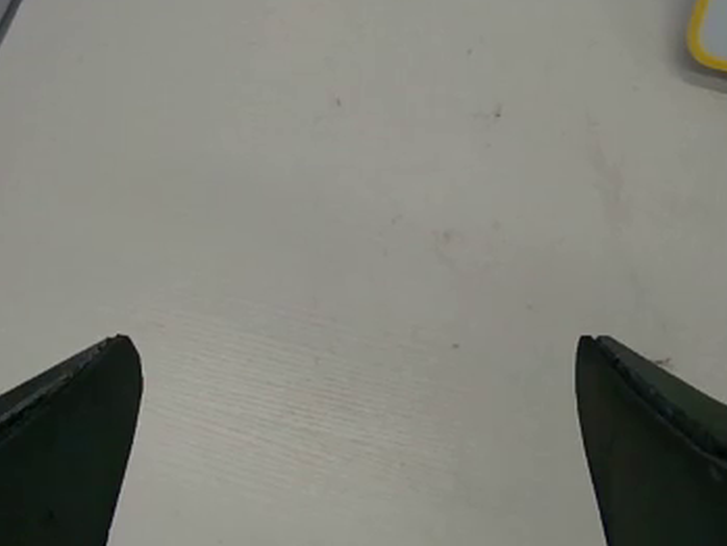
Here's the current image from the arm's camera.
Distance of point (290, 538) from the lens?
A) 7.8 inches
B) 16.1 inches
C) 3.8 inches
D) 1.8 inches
B
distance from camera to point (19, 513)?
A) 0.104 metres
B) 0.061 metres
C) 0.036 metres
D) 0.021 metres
A
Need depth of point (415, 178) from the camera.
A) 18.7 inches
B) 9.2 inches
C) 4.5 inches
A
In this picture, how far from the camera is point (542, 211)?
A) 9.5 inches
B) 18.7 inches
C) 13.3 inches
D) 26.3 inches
B
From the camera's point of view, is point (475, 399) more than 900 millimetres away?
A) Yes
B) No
B
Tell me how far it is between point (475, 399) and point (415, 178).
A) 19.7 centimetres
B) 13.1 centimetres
B
